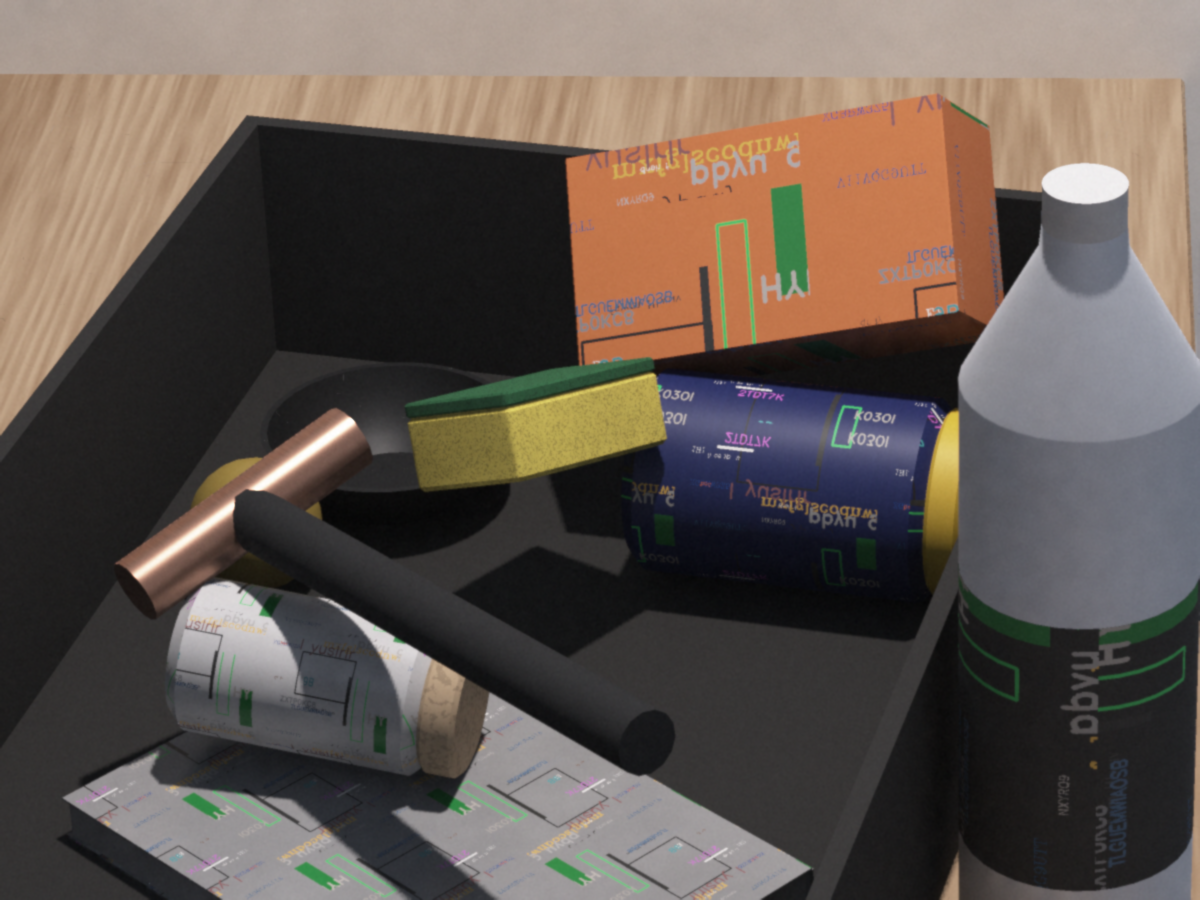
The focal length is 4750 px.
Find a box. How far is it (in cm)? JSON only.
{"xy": [788, 241], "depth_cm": 197.7}
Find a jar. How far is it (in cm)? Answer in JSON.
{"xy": [316, 683], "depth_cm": 183.4}
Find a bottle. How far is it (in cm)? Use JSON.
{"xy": [1078, 571], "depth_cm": 168.0}
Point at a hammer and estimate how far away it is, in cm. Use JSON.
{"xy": [384, 593], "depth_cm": 177.9}
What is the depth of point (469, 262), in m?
2.148
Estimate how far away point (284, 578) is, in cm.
200.4
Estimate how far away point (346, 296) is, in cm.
217.6
